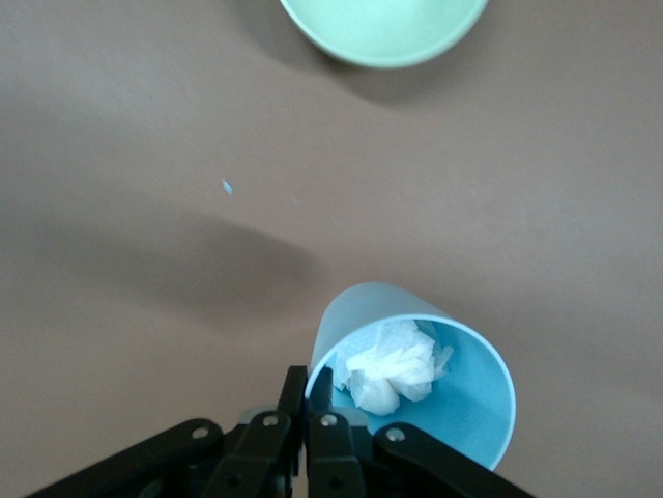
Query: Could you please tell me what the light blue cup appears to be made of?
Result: Plastic
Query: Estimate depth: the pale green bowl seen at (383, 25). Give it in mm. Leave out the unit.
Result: 264
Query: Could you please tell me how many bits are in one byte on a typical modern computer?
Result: Eight bits
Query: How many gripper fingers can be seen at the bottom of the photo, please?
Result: Two
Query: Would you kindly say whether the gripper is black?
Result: Yes, it is.
